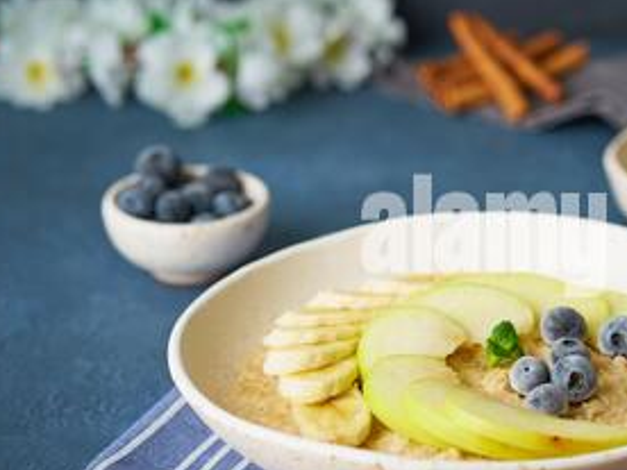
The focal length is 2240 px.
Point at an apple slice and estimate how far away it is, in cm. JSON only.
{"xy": [530, 425], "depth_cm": 67.3}
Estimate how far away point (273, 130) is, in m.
1.084
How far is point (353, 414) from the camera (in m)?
0.704
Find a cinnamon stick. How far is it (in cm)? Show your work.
Pixel: (482, 94)
Edges: (437, 103), (589, 51)
Span in the image = √((589 - 437)² + (103 - 51)²) = 161 px
Real span ≈ 8.0 cm
Distance from the camera = focal length · real span / span in the image = 2240 · 8.0 / 161 = 111.3 cm
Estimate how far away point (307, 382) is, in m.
0.714
